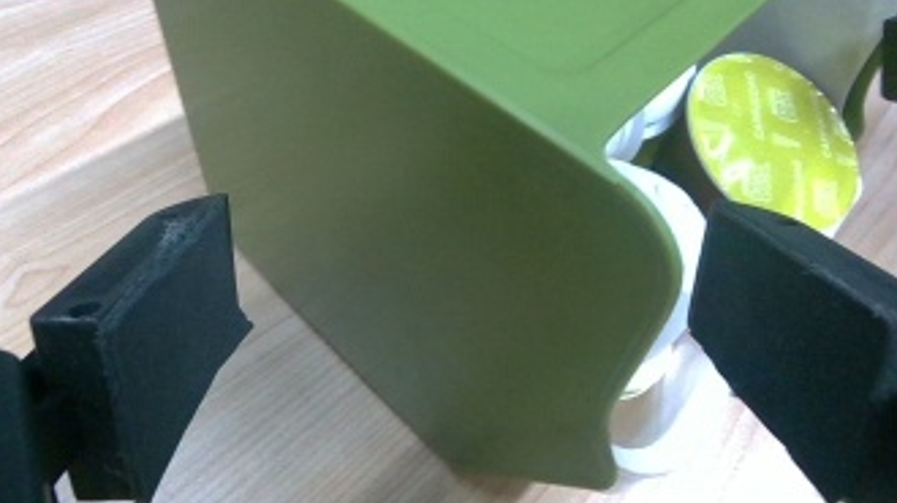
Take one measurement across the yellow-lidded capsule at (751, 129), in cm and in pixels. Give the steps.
Physical span: about 5.3 cm
Edge pixels: (689, 98), (860, 183)
Apparent span = sqrt((860 - 689)^2 + (183 - 98)^2) = 191 px
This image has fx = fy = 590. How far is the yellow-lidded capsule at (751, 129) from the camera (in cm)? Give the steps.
Distance = focal length * physical span / apparent span = 590 * 5.3 / 191 = 16.4 cm
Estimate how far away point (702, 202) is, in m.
0.154
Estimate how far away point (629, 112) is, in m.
0.079
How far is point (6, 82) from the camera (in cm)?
25.9
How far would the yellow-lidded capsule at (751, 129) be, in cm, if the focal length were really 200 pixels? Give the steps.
Distance = focal length * physical span / apparent span = 200 * 5.3 / 191 = 5.5 cm
